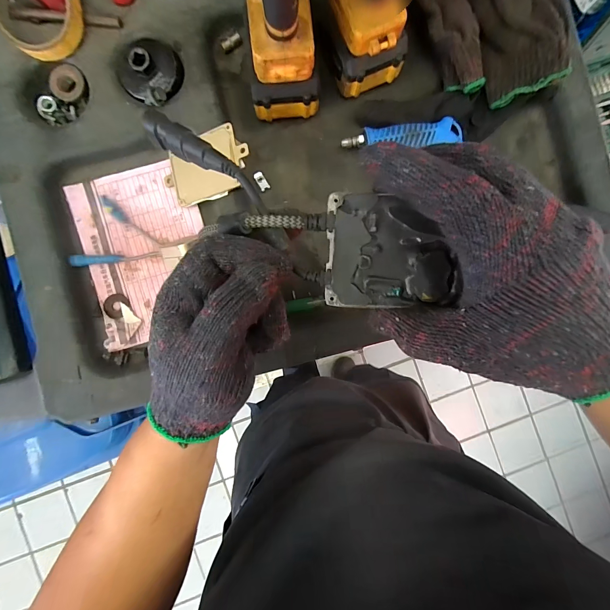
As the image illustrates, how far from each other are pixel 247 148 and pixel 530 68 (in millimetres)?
321

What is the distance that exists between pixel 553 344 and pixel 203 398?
182 millimetres

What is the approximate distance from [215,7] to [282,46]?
14.5cm

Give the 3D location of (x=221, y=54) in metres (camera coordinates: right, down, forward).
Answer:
(-0.104, -0.313, 0.387)

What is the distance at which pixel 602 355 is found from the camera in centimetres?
14.6

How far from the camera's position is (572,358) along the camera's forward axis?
147 mm

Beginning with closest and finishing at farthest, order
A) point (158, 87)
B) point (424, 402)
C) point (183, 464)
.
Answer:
point (183, 464) → point (158, 87) → point (424, 402)

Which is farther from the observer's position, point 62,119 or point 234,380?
point 62,119

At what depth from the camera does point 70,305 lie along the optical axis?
1.159ft

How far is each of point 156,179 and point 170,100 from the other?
0.090 metres

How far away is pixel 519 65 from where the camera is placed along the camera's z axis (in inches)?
13.49

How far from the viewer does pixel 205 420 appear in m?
0.193

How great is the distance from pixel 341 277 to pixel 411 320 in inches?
1.93

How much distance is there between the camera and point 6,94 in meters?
0.351

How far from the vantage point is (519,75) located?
0.346m

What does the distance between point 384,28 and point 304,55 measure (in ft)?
0.299

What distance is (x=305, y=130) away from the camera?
38.8cm

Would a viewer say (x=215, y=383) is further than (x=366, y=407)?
No

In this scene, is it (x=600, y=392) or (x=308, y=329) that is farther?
(x=308, y=329)

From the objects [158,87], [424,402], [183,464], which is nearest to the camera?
[183,464]

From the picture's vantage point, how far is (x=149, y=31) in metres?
0.356

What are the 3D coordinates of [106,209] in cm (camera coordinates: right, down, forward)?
(-24.0, -11.5, 37.4)

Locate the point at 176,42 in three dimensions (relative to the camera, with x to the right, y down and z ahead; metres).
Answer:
(-0.149, -0.304, 0.358)
